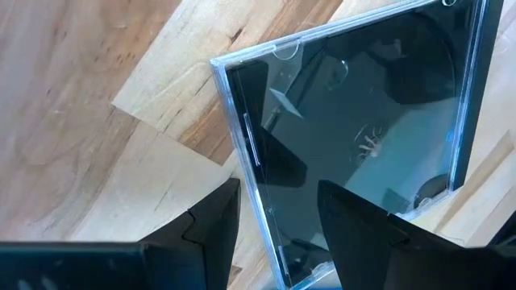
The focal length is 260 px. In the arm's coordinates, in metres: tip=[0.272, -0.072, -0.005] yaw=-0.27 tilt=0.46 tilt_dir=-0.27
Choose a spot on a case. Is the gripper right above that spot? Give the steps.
Case: at (351, 96)
Going straight down, the gripper lands at: (281, 190)
Offset right in the picture: about 0.032 m
Offset up in the picture: about 0.038 m
Picture right, in the arm's axes = (cos(yaw), sin(yaw)) = (cos(-0.27), sin(-0.27)) = (0.964, -0.267)
Picture up, in the arm's axes = (-sin(yaw), cos(yaw)) = (0.267, 0.964)
Move = offset right * picture right + offset up * picture up = 0.032 * (0.964, -0.267) + 0.038 * (0.267, 0.964) = (0.041, 0.028) m
Target = tip + move = (0.272, -0.072) + (0.041, 0.028) = (0.313, -0.044) m
Distance to move = sqrt(0.041^2 + 0.028^2) = 0.050 m
Lined up (within 0.02 m)? 0.050 >= 0.02, so no
